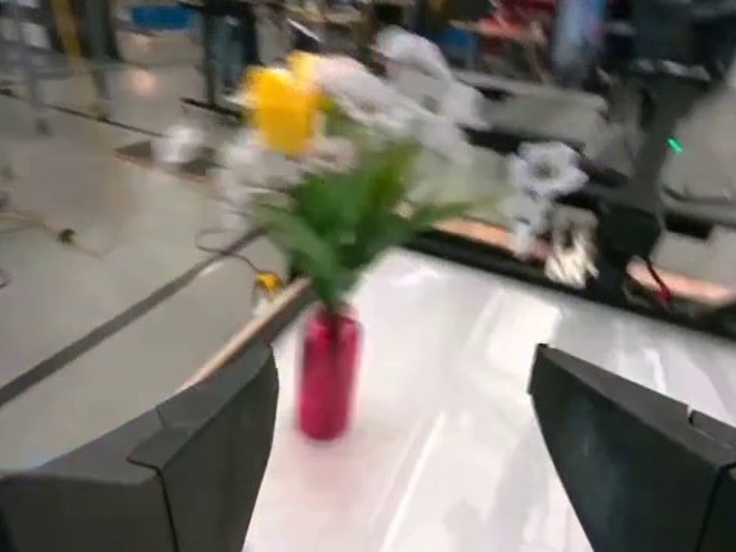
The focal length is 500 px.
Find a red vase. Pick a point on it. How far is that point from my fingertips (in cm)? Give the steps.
Where the fingertips would meet: at (409, 367), depth ≈ 11.0 cm
Red vase: at (325, 373), depth ≈ 42.8 cm
Ahead = object depth - fingertip depth = 42.8 - 11.0 = 31.8 cm
Right of the fingertips ≈ -4.2 cm
Down from the fingertips ≈ 6.1 cm
Total distance = sqrt(ahead^2 + right^2 + down^2) = sqrt(31.8^2 + (-4.2)^2 + 6.1^2) = 32.7 cm
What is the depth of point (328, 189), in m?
0.319
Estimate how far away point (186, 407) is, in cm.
7.6
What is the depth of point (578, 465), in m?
0.088
